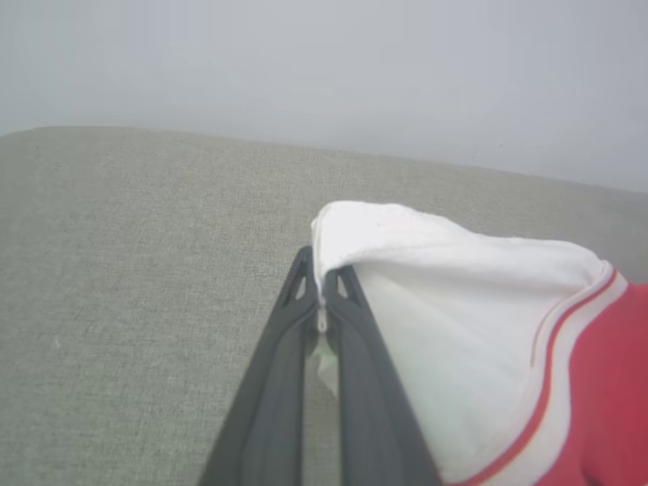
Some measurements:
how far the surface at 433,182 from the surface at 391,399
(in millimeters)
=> about 324 millimeters
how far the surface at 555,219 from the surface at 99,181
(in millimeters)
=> about 441 millimeters
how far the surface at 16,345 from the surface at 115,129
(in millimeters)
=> about 263 millimeters
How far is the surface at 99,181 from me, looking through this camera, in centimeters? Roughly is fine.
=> about 29 centimeters
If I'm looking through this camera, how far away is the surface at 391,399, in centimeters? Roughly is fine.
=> about 6 centimeters
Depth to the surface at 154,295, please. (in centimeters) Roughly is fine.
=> about 21 centimeters
